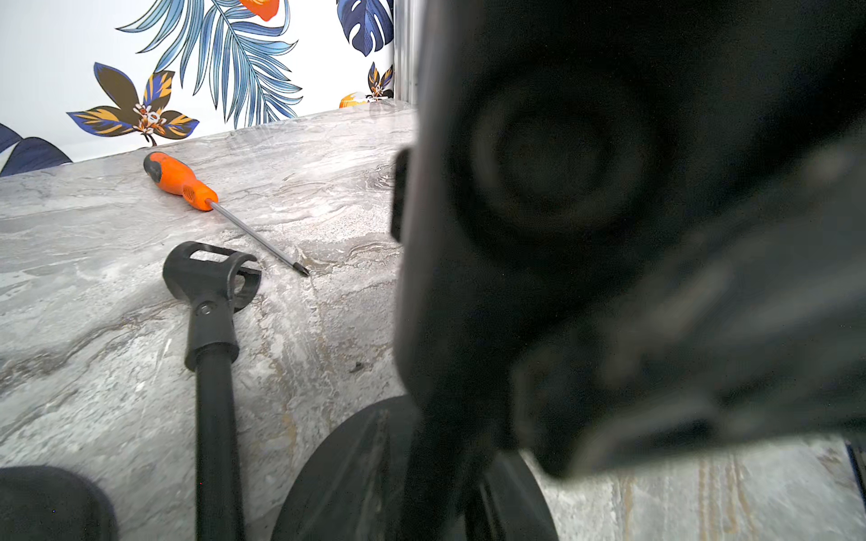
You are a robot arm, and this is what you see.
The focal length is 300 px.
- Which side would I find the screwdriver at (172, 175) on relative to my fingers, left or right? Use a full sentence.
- Relative to the gripper, the screwdriver at (172, 175) is on the left.
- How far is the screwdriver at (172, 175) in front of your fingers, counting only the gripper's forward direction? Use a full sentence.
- To be level with the screwdriver at (172, 175), the gripper must still advance 24.1 cm.
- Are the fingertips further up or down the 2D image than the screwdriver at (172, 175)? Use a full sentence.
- In the 2D image, the fingertips appear further down.
